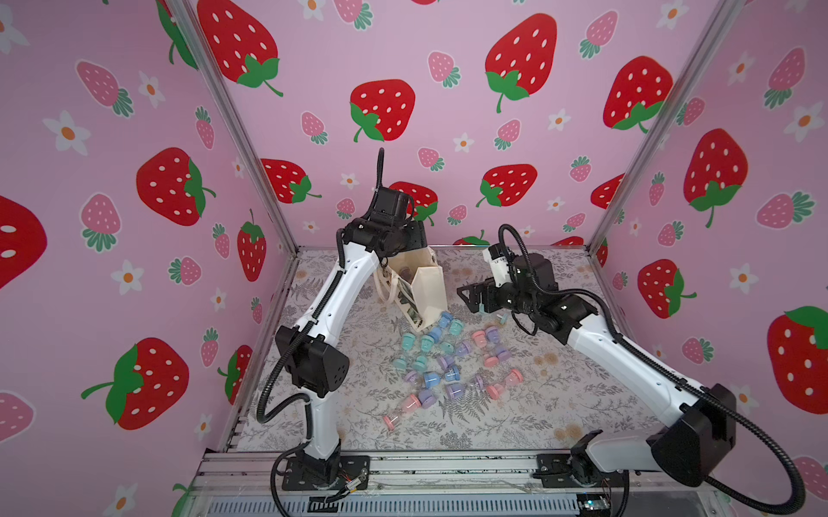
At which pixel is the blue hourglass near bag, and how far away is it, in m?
(446, 318), 1.010 m
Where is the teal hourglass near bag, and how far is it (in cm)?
(426, 345), 93.8 cm
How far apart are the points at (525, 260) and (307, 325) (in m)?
0.39
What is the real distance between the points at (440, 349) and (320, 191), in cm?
66.9
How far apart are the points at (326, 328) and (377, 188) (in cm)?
29.6
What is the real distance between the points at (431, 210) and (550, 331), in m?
0.71
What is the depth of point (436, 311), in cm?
101.9
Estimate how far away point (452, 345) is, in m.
0.94
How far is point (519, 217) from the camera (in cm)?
117.7
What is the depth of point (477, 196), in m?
1.10
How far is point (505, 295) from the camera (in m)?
0.67
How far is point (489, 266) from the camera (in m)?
0.69
